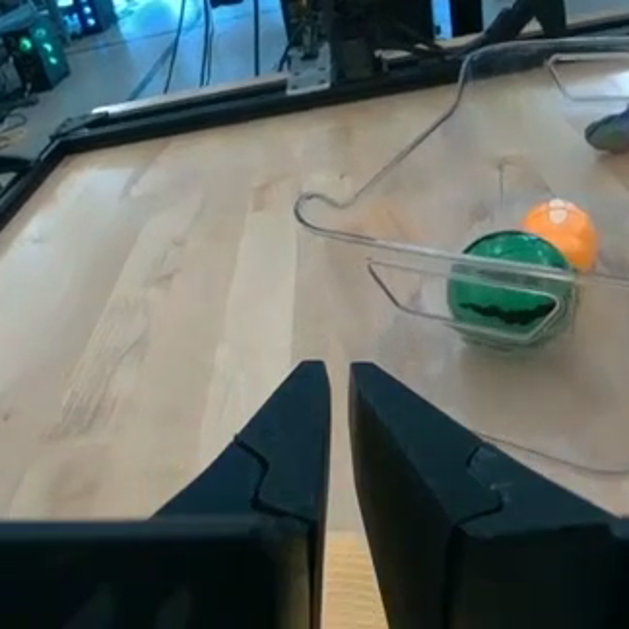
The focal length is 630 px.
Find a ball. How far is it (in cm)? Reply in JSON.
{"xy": [558, 222], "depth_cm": 36.9}
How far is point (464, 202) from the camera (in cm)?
47.2
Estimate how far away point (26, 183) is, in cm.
67.6
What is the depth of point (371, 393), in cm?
9.2
